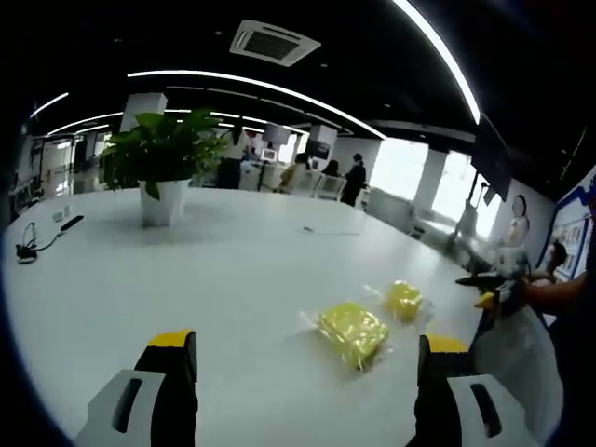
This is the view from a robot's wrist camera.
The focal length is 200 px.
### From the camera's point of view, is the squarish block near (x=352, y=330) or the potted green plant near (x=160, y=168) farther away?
the potted green plant

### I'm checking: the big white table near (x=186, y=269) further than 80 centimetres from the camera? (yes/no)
no

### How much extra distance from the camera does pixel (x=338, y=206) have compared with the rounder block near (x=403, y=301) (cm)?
94.4 centimetres

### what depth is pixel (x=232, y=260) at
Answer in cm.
38.6 centimetres

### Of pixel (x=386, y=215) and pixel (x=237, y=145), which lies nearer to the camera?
pixel (x=386, y=215)

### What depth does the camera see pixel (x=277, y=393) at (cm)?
16.4 centimetres

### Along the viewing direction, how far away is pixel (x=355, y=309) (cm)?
27.6 centimetres

